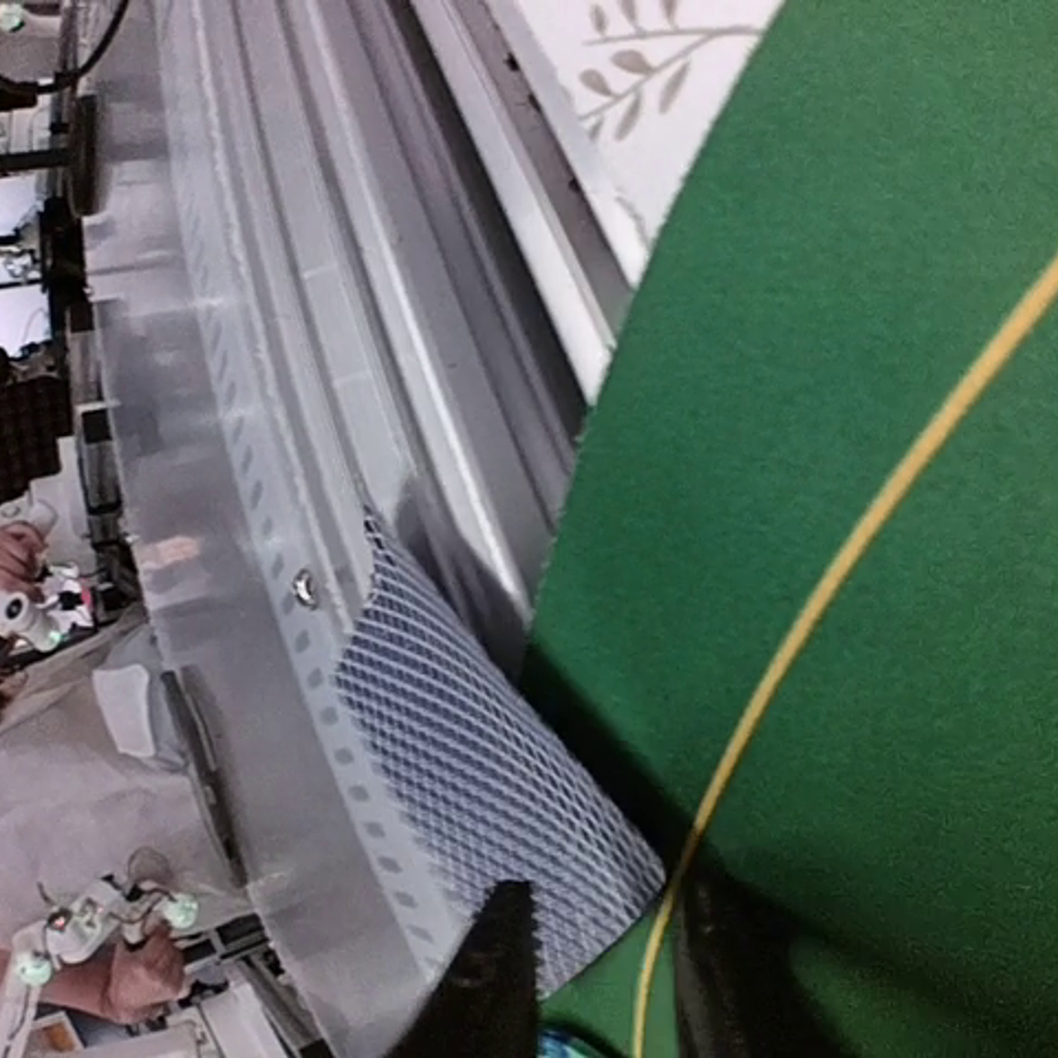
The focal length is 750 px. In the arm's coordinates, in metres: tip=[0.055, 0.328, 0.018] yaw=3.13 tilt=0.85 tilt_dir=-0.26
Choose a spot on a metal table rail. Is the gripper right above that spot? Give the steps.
Metal table rail: at (263, 444)
Going straight down, the gripper lands at: (629, 895)
Error right in the image ≈ -0.142 m
Error up in the image ≈ 0.049 m
Image right, in the arm's axes = (cos(yaw), sin(yaw)) = (cos(3.13), sin(3.13)) = (-1.000, 0.012)
Image up, in the arm's axes = (-sin(yaw), cos(yaw)) = (-0.012, -1.000)
Move = error right × image right + error up × image up = -0.142 × (-1.000, 0.012) + 0.049 × (-0.012, -1.000) = (0.141, -0.051) m
Goal = tip + move = (0.055, 0.328) + (0.141, -0.051) = (0.196, 0.277) m
Distance to move = √(0.141² + (-0.051)²) = 0.150 m
Lined up (within 0.02 m)? 0.150 ≥ 0.02, so no
